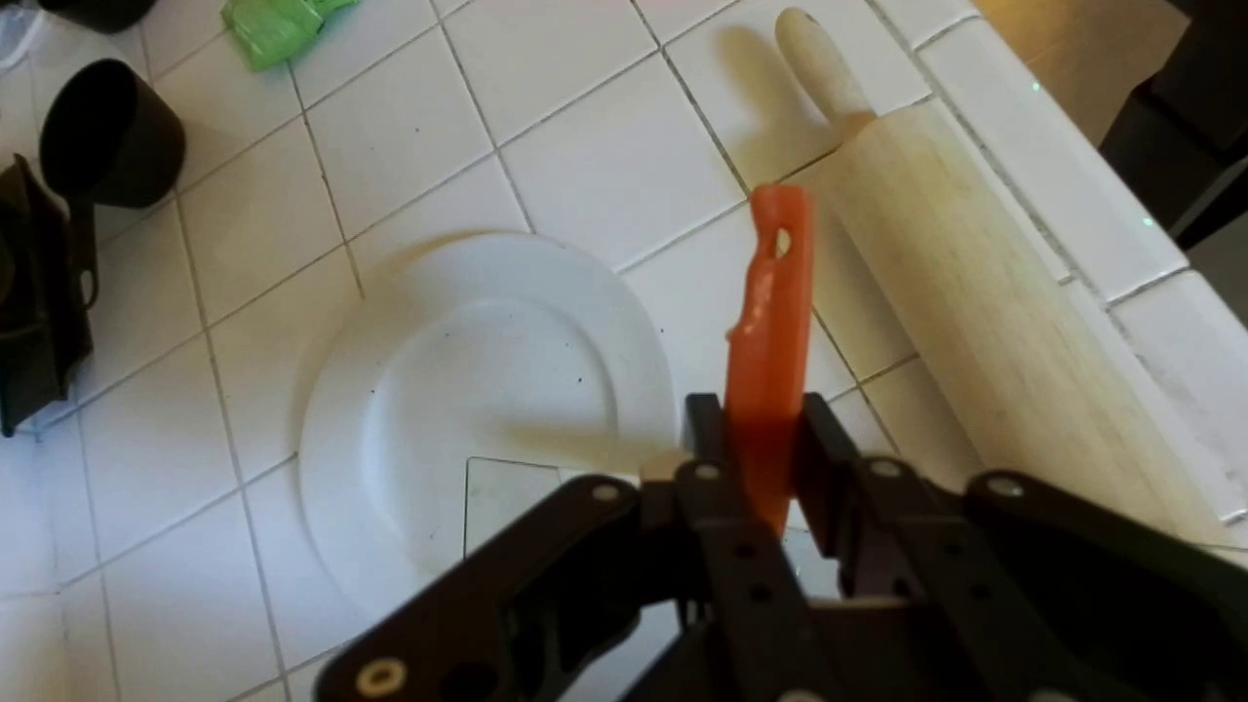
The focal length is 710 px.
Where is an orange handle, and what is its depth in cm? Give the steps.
Pixel: (773, 278)
Endpoints: (728, 355), (806, 363)
Apparent size = sqrt((806 - 728)**2 + (363 - 355)**2) = 78 px
True size ~ 1.7 cm
Depth = focal length * true size / apparent size = 710 * 1.7 / 78 = 15.5 cm
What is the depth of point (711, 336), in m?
0.357
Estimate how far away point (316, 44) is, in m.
0.500
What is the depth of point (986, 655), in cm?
7.6
